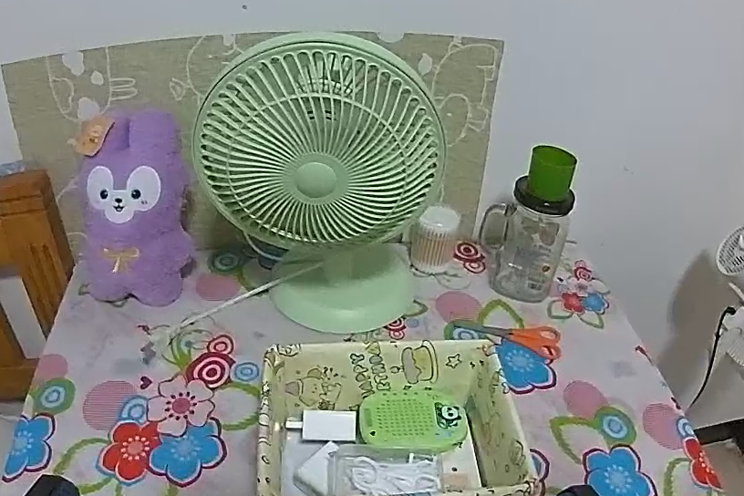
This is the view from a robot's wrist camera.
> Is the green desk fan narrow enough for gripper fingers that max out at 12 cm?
no
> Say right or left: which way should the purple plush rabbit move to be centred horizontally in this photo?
right
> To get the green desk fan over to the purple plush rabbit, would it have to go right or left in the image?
left
